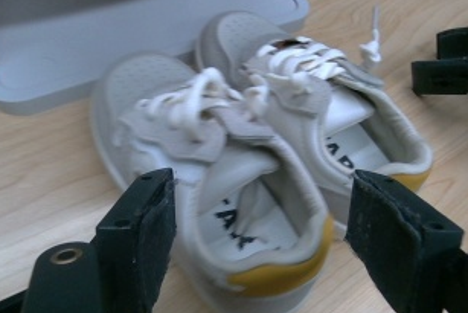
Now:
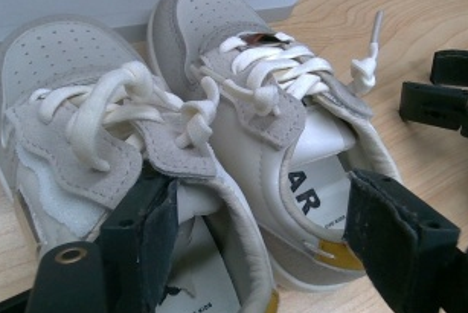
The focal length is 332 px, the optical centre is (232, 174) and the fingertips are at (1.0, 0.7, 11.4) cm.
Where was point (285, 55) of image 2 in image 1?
[308, 52]
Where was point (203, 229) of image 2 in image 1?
[265, 189]
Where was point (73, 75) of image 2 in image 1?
[158, 89]
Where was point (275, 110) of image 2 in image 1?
[307, 89]
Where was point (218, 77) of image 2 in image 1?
[261, 73]
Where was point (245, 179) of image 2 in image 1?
[293, 142]
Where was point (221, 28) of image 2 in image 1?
[254, 41]
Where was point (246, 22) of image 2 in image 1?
[272, 33]
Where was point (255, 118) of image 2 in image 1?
[293, 98]
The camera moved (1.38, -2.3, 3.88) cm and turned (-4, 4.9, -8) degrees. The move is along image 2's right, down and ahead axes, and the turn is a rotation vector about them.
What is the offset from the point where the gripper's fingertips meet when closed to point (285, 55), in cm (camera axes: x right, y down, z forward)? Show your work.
Same point in image 1: (308, 52)
Lens distortion: small
Without the rotation = (308, 52) rotated by (4, -4.9, 8) degrees = (298, 38)
Shift in y = 38 - 55 = -17 px
Pixels from centre = 38 - 174 = -136 px
Depth = (focal length * move down - pixels from centre * move ahead) / shift = (332 * (-2.3) - (-136) * 3.88) / (-17) = (-763.6 - (-527.68)) / (-17) = -235.92 / (-17) = 13.9 cm
Right of the camera = (x - centre x) * depth / focal length = (285 - 232) * 13.9 / 332 = 2.2 cm
Down from the camera = (y - centre y) * depth / focal length = (55 - 174) * 13.9 / 332 = -5.0 cm
From the fingertips = (right, down, depth) - fingertips = (2.2, -5.0, 13.9) - (1.0, 0.7, 11.4) = (1.2, -5.7, 2.5) cm
Between the fingers? no
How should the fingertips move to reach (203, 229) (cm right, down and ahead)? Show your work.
Same point in image 1: (265, 189)
Lens distortion: small
Without the rotation = (265, 189) rotated by (4, -4.9, 8) degrees = (236, 168)
Shift in y = 168 - 229 = -61 px
Pixels from centre = 168 - 174 = -6 px
Depth = (focal length * move down - pixels from centre * move ahead) / shift = (332 * (-2.3) - (-6) * 3.88) / (-61) = (-763.6 - (-23.28)) / (-61) = -740.32 / (-61) = 12.1 cm
Right of the camera = (x - centre x) * depth / focal length = (203 - 232) * 12.1 / 332 = -1.1 cm
Down from the camera = (y - centre y) * depth / focal length = (229 - 174) * 12.1 / 332 = 2.0 cm
From the fingertips = (right, down, depth) - fingertips = (-1.1, 2.0, 12.1) - (1.0, 0.7, 11.4) = (-2.1, 1.3, 0.7) cm
Between the fingers? maybe
